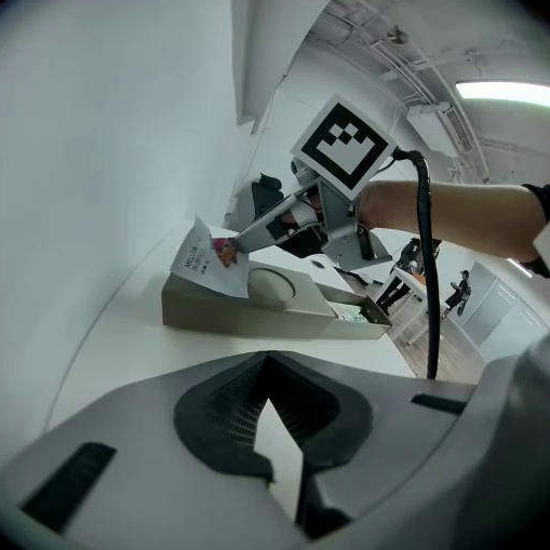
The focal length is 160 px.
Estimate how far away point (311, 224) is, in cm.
15.2
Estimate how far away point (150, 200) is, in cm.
25.2
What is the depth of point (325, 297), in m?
0.382
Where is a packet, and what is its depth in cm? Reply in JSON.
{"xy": [209, 260], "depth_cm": 17.9}
